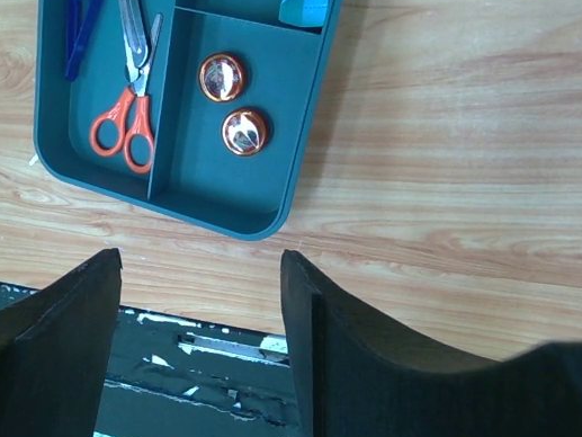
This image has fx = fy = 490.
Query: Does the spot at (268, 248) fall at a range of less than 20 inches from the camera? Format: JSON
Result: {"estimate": true}
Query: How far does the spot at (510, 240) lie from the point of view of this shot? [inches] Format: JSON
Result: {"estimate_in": 10}
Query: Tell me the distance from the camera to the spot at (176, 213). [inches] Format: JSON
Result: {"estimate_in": 10}
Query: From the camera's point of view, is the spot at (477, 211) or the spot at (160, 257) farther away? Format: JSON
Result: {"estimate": "spot at (160, 257)"}
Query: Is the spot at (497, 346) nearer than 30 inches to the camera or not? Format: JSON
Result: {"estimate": true}
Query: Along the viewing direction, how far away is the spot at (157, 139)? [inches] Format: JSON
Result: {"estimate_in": 10}
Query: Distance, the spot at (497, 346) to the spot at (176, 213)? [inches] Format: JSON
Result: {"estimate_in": 7}
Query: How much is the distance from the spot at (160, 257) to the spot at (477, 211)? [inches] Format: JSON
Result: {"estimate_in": 7}
